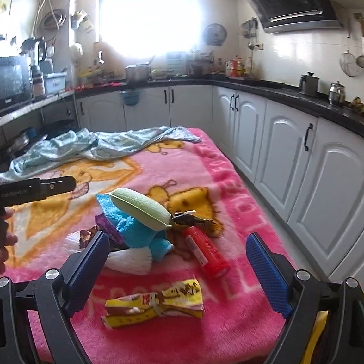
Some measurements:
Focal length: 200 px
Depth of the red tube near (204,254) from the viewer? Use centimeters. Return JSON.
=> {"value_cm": 25.8}
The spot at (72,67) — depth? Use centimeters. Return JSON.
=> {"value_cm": 152.4}
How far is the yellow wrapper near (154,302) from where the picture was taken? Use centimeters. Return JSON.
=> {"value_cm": 19.5}
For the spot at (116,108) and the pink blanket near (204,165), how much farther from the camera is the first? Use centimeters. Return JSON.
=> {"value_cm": 104.6}
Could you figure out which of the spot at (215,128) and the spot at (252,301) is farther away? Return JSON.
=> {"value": "spot at (215,128)"}
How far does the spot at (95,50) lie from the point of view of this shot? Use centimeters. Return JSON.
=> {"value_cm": 160.5}
